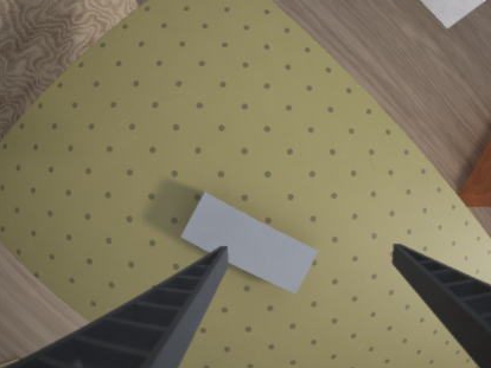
Question: Which direction and how far sideways to align the fingertips with the block at (249, 243), in meters? Round it. Just the number. Count right as positive.
Answer: -0.04

Question: To grab the spot at pixel (243, 214), do I steer left or right?
Answer: left

Question: how much do i slide the jaws over and up or down so they're lined up on the spot at pixel (65, 147)
Give it in meters. Round it. Just the number. Positive means right and up.
Answer: [-0.19, +0.05]

Question: Measured only along the gripper's pointing direction, how far away from the fingertips is the block at (249, 243), in meters? Round it. Just the number.
Answer: 0.08

